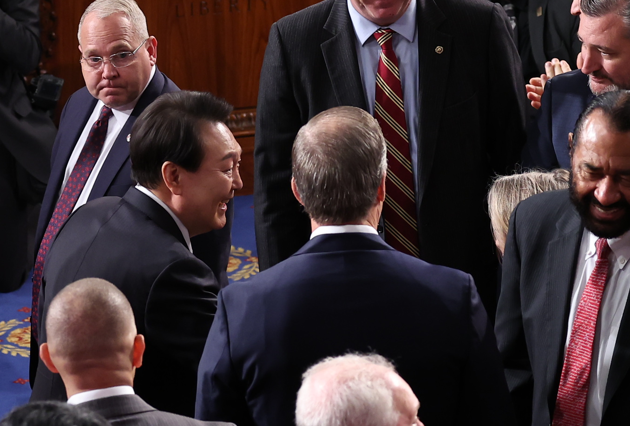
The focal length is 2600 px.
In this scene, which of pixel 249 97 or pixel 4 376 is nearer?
pixel 4 376

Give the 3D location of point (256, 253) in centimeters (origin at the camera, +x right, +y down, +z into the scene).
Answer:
(-26, 18, 1147)

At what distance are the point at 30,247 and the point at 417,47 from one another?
4.86m

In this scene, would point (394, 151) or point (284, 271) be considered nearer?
point (284, 271)

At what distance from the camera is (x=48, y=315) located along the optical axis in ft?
15.9

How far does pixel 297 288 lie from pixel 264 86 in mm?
2203

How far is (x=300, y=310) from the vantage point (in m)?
5.09

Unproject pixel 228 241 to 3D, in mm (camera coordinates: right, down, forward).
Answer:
(-241, 78, 7234)

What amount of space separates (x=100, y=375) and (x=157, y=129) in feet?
4.75

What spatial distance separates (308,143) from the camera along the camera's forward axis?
5.38 m

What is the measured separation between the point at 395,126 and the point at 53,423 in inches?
121

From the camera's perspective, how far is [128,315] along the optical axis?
4.94 m

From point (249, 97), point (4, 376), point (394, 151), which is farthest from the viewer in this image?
point (249, 97)

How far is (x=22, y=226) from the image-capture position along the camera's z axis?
11169 millimetres

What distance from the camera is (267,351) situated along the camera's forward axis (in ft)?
16.7

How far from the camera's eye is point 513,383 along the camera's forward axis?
19.2 ft

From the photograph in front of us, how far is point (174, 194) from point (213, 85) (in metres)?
6.08

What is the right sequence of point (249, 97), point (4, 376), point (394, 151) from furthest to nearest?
point (249, 97), point (4, 376), point (394, 151)

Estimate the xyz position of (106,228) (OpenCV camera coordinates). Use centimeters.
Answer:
(-48, 3, 599)

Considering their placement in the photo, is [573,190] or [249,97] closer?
[573,190]

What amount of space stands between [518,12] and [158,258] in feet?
15.8

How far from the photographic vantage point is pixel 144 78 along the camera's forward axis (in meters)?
7.71

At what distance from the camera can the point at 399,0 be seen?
684cm
